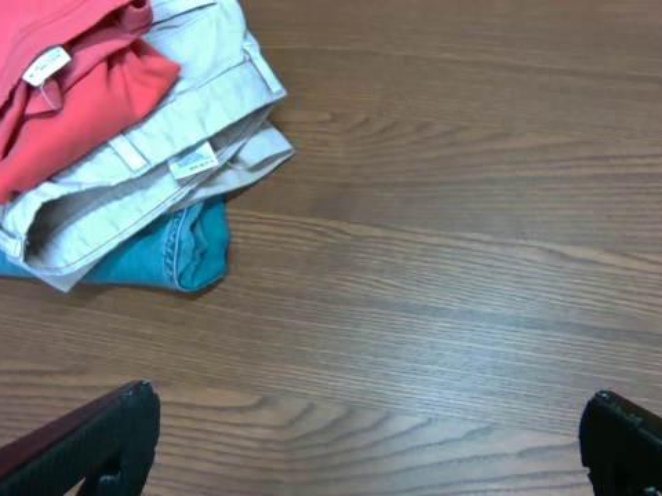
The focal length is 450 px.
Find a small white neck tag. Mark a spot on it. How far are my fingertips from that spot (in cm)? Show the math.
Where the fingertips would meet: pixel (370, 407), depth ~ 9.5 cm
Small white neck tag: pixel (51, 61), depth ~ 29.2 cm
Forward = object depth - fingertip depth = 29.2 - 9.5 = 19.7 cm
Right of the fingertips ~ -21.2 cm
Down from the fingertips ~ -15.8 cm
Distance = sqrt(forward**2 + right**2 + down**2) = sqrt(19.7**2 + (-21.2)**2 + (-15.8)**2) = 33.0 cm
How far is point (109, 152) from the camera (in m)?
0.332
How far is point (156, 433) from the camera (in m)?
0.097
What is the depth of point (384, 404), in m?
0.355
